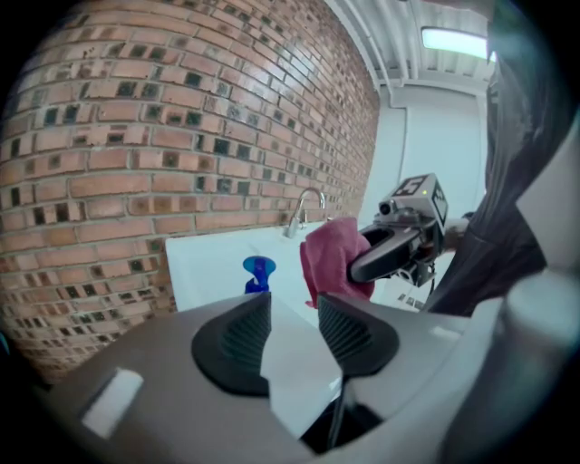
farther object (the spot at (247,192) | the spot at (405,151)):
The spot at (405,151)
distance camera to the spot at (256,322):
0.075 m
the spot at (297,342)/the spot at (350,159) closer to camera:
The spot at (297,342)
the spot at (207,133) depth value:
0.314 m
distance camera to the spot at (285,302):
0.315 m
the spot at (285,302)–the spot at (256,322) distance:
0.269 m
